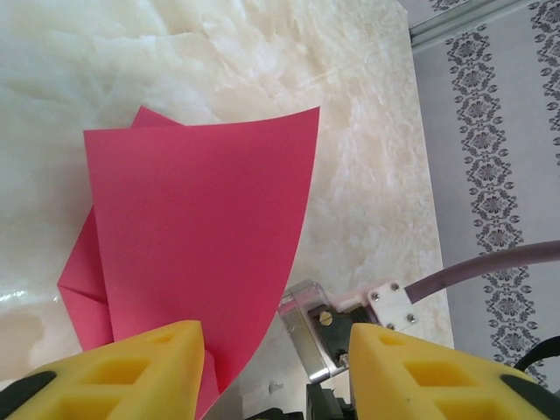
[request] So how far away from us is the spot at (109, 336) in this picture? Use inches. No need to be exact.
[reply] about 6 in
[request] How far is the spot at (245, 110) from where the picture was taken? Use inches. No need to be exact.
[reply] about 10 in
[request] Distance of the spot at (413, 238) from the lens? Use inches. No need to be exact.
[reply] about 19 in
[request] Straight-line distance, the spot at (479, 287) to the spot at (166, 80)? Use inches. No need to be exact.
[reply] about 25 in
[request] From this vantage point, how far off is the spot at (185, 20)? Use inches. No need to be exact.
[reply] about 8 in
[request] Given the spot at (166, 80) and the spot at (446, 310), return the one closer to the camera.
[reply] the spot at (166, 80)
